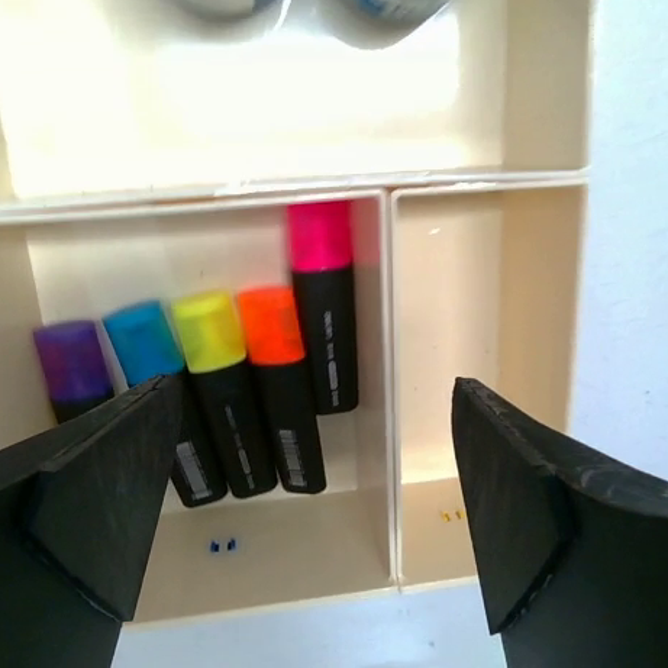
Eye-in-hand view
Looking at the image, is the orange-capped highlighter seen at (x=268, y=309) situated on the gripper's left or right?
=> Left
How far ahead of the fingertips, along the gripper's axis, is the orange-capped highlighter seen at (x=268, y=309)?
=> Around 8.5 centimeters
